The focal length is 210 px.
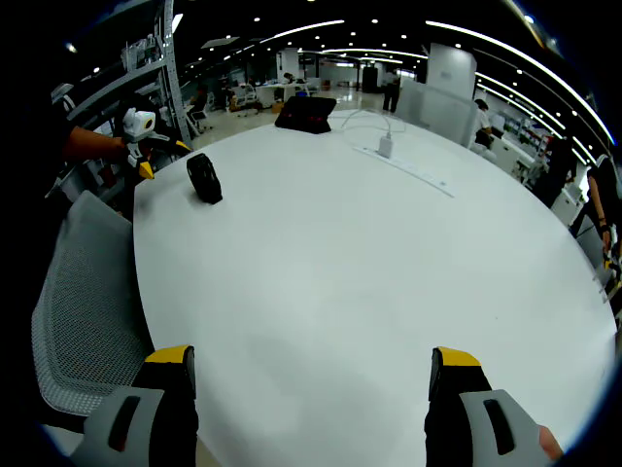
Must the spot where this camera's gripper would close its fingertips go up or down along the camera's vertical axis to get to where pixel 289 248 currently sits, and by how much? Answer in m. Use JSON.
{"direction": "up", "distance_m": 0.062}

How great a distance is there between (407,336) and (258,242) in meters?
0.226

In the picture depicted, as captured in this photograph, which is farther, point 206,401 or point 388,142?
point 388,142

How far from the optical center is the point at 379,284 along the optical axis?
0.774ft

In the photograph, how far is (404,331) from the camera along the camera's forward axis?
197mm

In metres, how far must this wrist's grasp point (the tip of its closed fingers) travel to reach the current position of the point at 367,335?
0.094

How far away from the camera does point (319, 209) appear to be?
12.83 inches

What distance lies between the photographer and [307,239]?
0.932ft

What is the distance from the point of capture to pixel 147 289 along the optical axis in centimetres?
23.1

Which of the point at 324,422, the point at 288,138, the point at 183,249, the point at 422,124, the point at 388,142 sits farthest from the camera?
the point at 422,124

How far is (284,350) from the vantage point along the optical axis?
189 mm

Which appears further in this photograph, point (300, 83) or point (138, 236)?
point (300, 83)

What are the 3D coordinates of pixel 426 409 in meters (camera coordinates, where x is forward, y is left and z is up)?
(0.137, -0.115, -0.161)

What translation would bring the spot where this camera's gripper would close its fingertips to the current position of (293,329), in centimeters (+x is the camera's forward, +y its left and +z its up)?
(7.9, 2.5, -2.2)

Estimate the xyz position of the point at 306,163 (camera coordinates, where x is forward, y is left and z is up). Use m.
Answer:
(0.432, 0.013, 0.190)

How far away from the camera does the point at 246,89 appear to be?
10.958 ft

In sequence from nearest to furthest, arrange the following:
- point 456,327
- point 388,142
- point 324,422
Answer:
1. point 324,422
2. point 456,327
3. point 388,142

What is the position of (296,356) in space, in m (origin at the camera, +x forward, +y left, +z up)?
(0.185, 0.016, -0.107)

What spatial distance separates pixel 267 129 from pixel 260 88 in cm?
397.3

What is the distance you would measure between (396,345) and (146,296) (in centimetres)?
33.4

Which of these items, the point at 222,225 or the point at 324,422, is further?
the point at 222,225

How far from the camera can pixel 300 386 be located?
0.165 metres

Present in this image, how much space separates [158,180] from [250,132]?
0.351 metres

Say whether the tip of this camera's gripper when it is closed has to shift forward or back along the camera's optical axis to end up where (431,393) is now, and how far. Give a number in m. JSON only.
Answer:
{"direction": "back", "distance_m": 0.054}

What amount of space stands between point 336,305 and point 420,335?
10.2cm

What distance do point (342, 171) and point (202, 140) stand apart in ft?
10.914

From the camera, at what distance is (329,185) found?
372 millimetres
